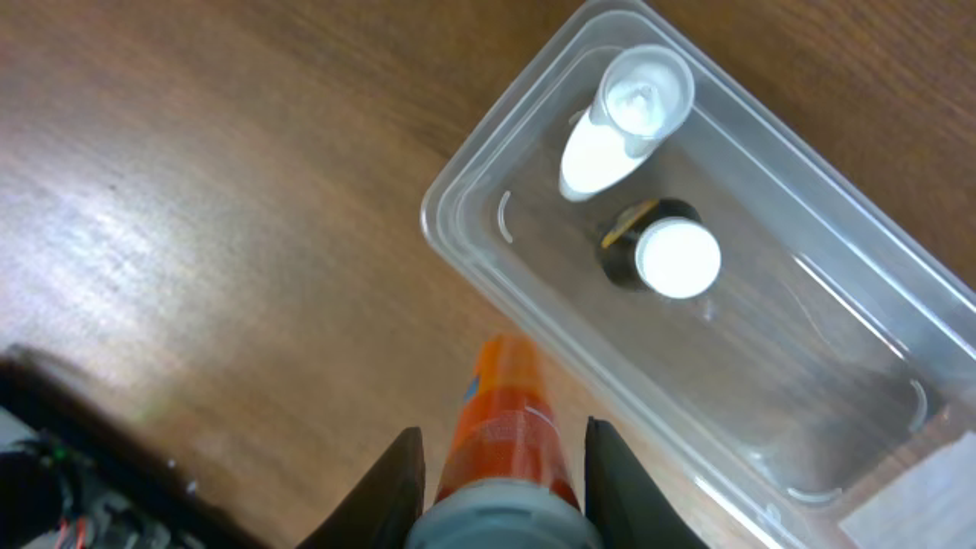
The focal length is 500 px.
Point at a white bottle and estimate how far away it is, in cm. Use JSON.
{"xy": [638, 112], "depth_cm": 16.1}
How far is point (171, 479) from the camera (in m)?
0.37
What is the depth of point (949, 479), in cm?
30.2
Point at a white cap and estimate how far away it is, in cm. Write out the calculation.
Position in the image: (676, 253)
Opposite edges: (641, 239), (716, 277)
Size in pixels = sqrt((716 - 641)**2 + (277 - 239)**2) = 84 px
Real size ~ 3.2 cm
Depth = focal length * real size / size in pixels = 500 * 3.2 / 84 = 19.0 cm
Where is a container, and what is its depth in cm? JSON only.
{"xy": [795, 375], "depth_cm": 30.5}
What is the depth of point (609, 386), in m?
0.32
